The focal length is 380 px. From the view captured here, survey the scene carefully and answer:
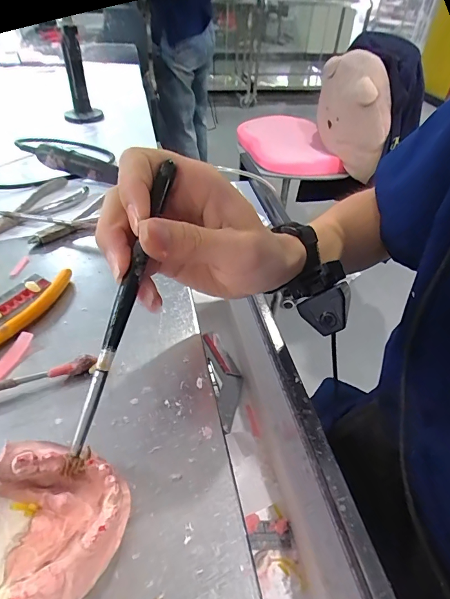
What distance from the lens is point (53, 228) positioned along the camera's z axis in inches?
13.96

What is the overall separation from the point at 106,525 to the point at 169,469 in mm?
53

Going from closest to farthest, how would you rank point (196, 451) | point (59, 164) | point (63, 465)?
point (63, 465) → point (196, 451) → point (59, 164)

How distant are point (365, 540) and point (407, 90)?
4.079 feet

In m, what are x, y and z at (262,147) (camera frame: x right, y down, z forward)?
(0.140, -0.572, 1.419)

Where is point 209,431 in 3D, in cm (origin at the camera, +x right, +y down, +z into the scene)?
(-0.9, 7.8, 22.1)

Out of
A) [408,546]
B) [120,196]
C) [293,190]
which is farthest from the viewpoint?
[293,190]

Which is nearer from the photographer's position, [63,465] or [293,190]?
[63,465]

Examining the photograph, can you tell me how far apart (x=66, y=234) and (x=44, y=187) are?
0.355 ft

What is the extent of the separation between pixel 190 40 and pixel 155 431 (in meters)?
1.91

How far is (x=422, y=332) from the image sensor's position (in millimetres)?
310

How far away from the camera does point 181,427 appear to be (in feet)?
0.73

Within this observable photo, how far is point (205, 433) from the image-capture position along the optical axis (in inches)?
8.66

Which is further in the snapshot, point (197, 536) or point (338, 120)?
point (338, 120)

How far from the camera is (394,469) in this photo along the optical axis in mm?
370

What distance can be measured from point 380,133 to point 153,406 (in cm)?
120.7

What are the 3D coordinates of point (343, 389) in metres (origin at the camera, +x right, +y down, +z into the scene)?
(0.180, 0.137, 0.572)

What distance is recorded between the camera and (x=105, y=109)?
66.5 cm

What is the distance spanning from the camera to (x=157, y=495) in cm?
19.2

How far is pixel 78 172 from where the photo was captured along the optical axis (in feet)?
1.47

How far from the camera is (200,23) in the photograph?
160.1 cm

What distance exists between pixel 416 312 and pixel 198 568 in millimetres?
248

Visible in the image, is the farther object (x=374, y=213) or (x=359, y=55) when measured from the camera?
(x=359, y=55)
